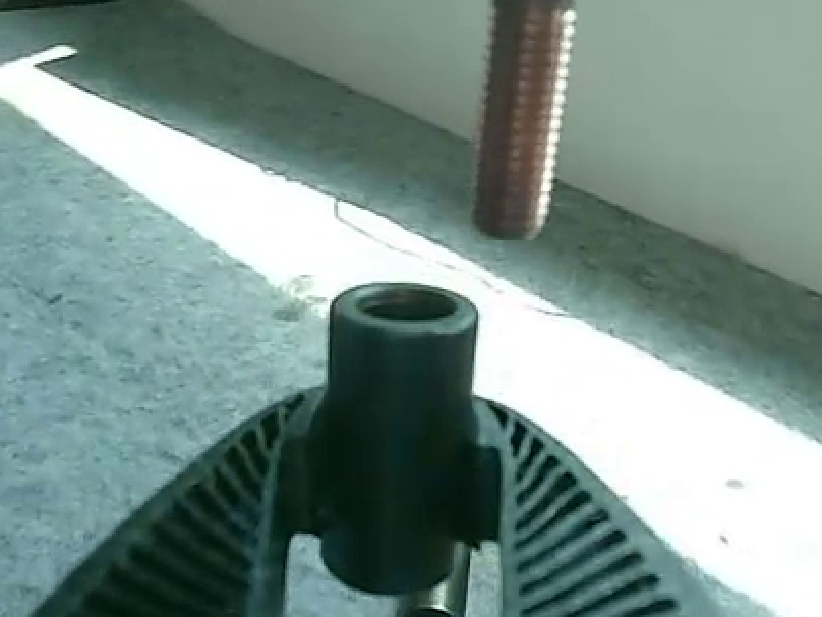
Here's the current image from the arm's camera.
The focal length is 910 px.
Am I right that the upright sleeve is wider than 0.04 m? no
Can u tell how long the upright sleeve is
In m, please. 0.04
